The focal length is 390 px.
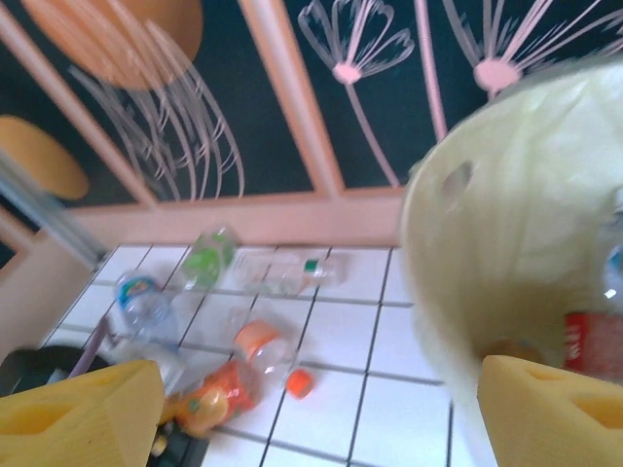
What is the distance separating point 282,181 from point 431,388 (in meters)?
0.335

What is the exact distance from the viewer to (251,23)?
15.70 inches

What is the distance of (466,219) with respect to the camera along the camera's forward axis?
11.19 inches

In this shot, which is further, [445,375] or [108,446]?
[445,375]

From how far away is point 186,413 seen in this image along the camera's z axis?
0.419m

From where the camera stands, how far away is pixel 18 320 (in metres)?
0.732

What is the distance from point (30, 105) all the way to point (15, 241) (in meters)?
0.297

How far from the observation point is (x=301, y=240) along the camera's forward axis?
65.1cm

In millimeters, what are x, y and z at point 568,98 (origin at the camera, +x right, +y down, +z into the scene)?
(173, -93, 256)

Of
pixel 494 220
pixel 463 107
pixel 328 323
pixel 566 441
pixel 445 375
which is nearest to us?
pixel 566 441

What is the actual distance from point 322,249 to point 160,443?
361 mm

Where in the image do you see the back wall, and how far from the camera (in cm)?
[292,97], 45.2 cm

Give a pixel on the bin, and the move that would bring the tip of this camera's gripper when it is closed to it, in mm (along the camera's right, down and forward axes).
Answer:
(487, 243), offset (143, -29, 223)

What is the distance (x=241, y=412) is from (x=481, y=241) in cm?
34.1

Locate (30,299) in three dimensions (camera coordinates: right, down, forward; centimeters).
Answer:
(-55.6, 12.2, 75.3)

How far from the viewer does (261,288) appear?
23.67 inches

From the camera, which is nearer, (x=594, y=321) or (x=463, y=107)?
(x=594, y=321)

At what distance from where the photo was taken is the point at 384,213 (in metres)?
0.553

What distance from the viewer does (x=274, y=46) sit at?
410 millimetres
